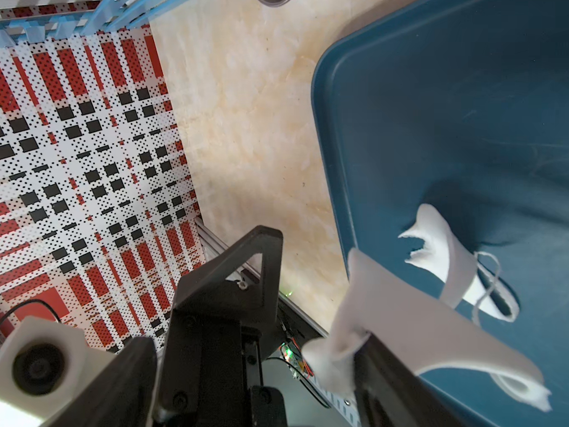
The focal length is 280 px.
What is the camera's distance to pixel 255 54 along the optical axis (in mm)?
264

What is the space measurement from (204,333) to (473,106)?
187mm

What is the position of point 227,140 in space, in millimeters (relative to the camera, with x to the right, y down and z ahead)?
(-78, -93, 371)

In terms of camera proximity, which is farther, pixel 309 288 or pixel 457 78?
pixel 309 288

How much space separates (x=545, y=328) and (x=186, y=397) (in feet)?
0.629

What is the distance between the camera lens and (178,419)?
0.138m

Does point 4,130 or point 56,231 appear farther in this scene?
point 56,231

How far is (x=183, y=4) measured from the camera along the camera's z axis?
1.070ft

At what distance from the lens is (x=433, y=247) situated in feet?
0.650

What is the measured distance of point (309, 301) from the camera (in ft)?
1.207

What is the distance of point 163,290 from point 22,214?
0.312 meters

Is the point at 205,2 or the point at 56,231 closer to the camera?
the point at 205,2

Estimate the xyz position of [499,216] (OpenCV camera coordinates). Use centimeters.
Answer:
(11.2, 0.1, 16.6)

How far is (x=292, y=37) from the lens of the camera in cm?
22.4

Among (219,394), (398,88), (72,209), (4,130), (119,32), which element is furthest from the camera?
(72,209)

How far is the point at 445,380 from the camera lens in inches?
9.59

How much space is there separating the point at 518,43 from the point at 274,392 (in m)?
0.195

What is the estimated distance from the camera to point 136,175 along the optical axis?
522 mm

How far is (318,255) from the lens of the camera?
0.316m

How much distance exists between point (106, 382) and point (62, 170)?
51.1 cm

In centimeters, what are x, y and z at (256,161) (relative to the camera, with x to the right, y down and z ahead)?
(-3.5, -6.0, 33.8)

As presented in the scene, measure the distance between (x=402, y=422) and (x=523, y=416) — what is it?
18.9 centimetres

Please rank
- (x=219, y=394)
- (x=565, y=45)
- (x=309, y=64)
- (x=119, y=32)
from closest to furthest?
(x=565, y=45), (x=219, y=394), (x=309, y=64), (x=119, y=32)
